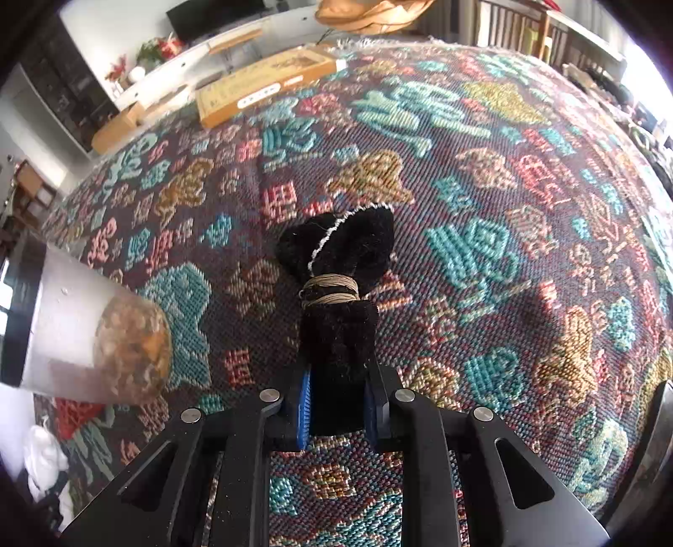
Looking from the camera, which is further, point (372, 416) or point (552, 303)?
point (552, 303)

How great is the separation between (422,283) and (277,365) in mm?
89

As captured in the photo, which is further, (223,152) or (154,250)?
(223,152)

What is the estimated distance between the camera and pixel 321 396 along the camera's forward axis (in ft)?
0.309

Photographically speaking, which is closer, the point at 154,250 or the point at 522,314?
the point at 522,314

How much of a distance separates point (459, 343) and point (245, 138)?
0.246 metres

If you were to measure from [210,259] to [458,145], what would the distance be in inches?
8.15

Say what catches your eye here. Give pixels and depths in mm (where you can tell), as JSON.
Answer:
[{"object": "clear container", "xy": [84, 328]}, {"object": "flat cardboard box", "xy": [260, 88], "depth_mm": 235}]

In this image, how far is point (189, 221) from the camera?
0.184 meters

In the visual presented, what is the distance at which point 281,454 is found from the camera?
0.111m

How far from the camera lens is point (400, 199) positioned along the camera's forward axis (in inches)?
6.19

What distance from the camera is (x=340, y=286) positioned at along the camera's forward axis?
0.362ft

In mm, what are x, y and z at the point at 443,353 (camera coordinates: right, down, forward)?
(55, 37, 118)

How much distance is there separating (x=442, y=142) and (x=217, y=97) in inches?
10.67

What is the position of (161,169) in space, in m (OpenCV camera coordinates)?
(-0.199, -0.127, 0.235)

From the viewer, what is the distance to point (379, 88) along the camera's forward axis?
0.219 meters

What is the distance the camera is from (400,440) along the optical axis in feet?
0.216

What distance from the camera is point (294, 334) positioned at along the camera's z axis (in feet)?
0.447
